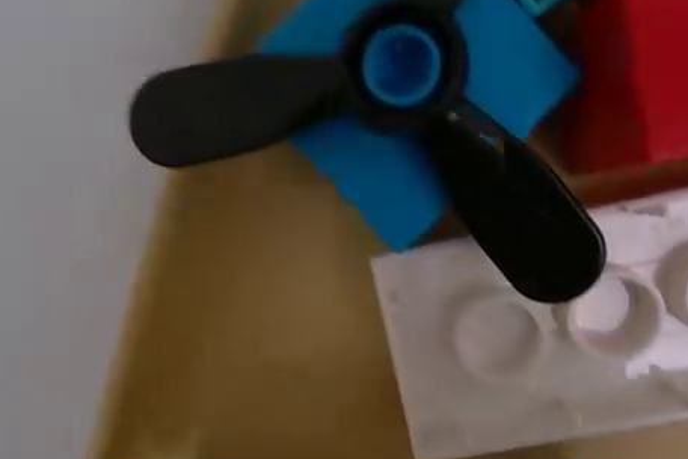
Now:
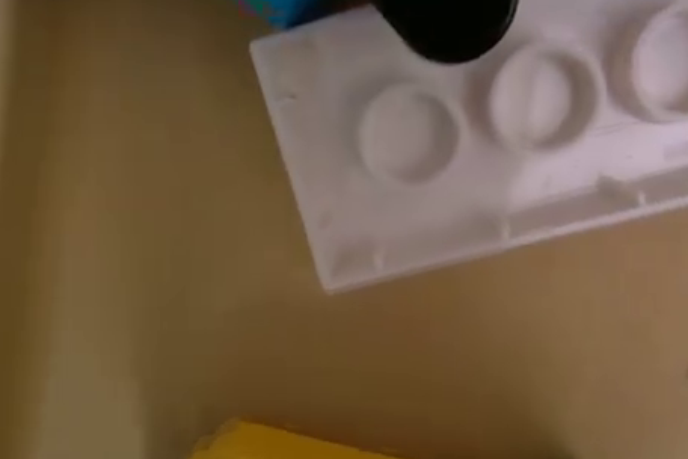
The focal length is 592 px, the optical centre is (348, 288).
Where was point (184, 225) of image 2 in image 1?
[284, 388]
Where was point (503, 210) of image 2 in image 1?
[576, 402]
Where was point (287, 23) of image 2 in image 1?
[401, 248]
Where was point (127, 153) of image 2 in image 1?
[239, 325]
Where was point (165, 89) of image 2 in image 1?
[278, 275]
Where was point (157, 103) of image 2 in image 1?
[271, 285]
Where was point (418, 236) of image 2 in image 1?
[501, 419]
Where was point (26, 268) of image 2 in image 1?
[138, 419]
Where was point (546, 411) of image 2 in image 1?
out of view
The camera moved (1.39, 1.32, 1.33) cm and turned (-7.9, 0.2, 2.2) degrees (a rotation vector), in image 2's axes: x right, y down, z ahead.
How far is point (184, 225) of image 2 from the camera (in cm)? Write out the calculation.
Same point in image 1: (284, 388)
Lens distortion: small
With the camera's turn undone = (284, 388) rotated by (7.9, -0.2, -2.2) degrees = (285, 308)
Shift in x = 285 - 184 = 101 px
Pixels from centre = 285 - 348 = -63 px
Depth = (focal length * move right - pixels from centre * move ahead) / shift = (592 * 1.39 - (-63) * 1.33) / 101 = (822.88 - (-83.79)) / 101 = 906.67 / 101 = 9.0 cm
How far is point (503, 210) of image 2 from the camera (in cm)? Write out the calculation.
Same point in image 1: (576, 402)
Lens distortion: small
With the camera's turn undone = (576, 402) rotated by (7.9, -0.2, -2.2) degrees = (573, 310)
Shift in y = 310 - 210 = 100 px
Pixels from centre = 310 - 288 = 22 px
Depth = (focal length * move down - pixels from centre * move ahead) / shift = (592 * 1.32 - 22 * 1.33) / 100 = (781.44 - 29.26) / 100 = 752.18 / 100 = 7.5 cm
